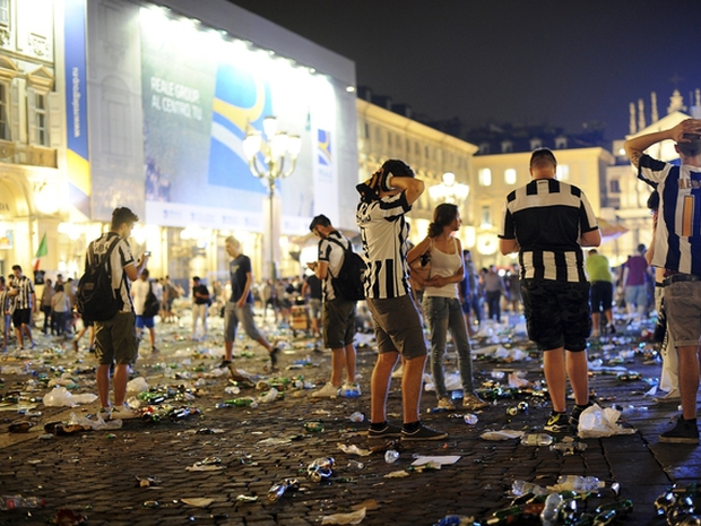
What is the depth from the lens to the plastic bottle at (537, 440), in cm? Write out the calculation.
Opposite edges: (520, 439), (554, 439)
True span across the view ~ 21.1 cm
Apparent span = 554 - 520 = 34 px
Focal length ~ 970 px
Depth = focal length * true span / apparent span = 970 * 21.1 / 34 = 602.0 cm
